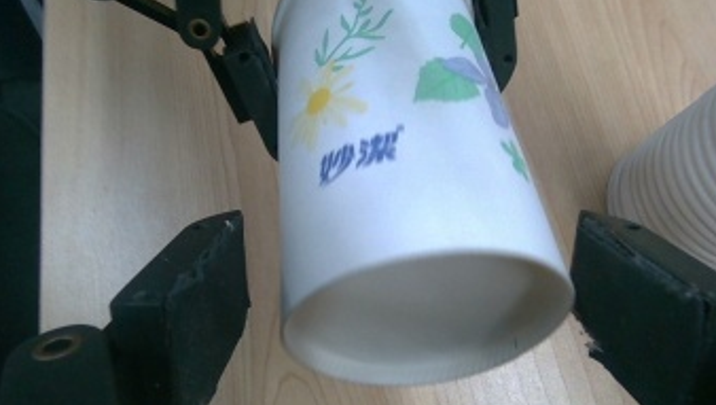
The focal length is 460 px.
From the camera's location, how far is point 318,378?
0.617 ft

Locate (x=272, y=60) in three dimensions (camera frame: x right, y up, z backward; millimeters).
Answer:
(-23, 39, -127)

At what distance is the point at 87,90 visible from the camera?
0.774 ft

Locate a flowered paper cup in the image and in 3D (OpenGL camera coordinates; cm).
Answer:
(412, 170), at (0.8, 0.5, -6.7)

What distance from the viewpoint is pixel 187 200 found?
0.705ft

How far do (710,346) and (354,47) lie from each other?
0.234 ft

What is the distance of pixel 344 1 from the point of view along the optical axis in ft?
0.290

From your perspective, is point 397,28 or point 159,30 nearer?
point 397,28

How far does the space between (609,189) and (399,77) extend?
18.1 centimetres

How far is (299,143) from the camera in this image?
0.321ft

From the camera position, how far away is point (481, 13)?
0.128 m

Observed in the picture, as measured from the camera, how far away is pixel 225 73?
12.3cm

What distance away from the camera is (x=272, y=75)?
123 millimetres

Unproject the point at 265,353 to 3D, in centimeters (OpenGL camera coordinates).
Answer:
(-3.8, -6.3, -19.2)

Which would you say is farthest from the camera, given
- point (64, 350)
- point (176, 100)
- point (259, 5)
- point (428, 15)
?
point (259, 5)

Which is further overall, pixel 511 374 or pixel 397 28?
pixel 511 374

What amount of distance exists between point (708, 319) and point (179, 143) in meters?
0.217

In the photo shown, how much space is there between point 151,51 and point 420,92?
0.706 feet
